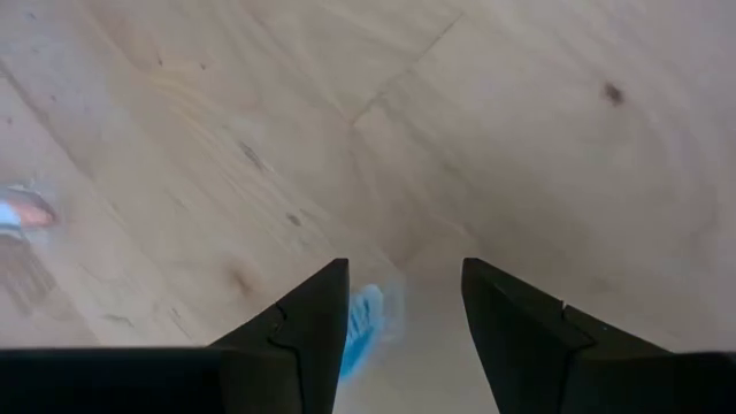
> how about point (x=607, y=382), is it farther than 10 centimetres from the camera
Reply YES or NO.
NO
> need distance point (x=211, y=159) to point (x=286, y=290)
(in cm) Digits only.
5.6
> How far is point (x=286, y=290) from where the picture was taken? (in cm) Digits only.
13.3
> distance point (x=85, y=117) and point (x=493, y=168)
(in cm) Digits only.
16.1
